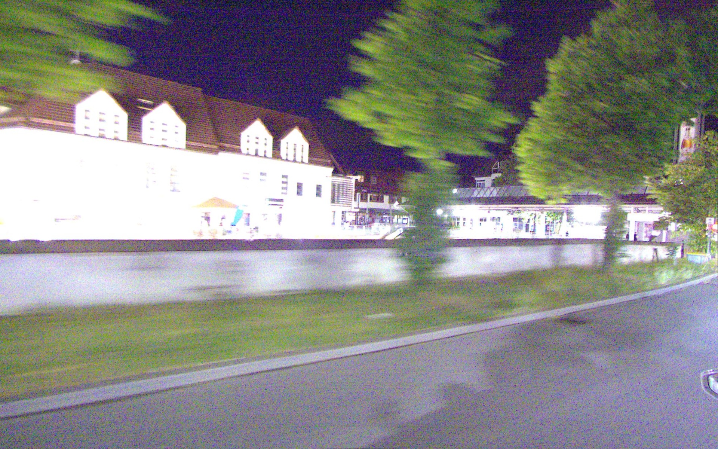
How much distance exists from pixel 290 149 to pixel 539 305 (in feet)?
109

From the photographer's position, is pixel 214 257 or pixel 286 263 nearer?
pixel 214 257

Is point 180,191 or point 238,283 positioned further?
point 180,191

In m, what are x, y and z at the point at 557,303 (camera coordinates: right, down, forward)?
(3.59, 1.35, 6.75)

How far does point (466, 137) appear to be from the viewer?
6594 mm

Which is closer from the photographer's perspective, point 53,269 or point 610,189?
point 53,269

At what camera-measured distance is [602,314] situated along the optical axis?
6.47 m

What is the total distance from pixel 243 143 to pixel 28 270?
30.8 metres

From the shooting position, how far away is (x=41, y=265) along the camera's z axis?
5.02 meters

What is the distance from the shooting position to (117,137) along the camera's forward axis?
27.1 metres

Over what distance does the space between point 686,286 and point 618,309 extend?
478 cm

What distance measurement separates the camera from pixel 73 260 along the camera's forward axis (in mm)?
5191

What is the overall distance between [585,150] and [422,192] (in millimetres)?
7242

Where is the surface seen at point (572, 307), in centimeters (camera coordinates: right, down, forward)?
(396, 144, 692)

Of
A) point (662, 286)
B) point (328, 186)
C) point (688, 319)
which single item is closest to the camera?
point (688, 319)

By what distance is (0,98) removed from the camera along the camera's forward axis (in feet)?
16.3

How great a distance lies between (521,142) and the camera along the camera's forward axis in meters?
11.4

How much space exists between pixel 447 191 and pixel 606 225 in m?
6.97

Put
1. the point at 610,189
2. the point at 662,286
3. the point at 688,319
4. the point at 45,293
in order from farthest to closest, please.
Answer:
1. the point at 610,189
2. the point at 662,286
3. the point at 688,319
4. the point at 45,293

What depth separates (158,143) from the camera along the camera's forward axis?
2872 cm

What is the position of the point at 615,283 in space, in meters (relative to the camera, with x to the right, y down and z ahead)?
(6.23, 1.32, 9.04)

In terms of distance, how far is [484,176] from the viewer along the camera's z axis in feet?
246

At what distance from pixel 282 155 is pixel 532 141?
94.4 feet
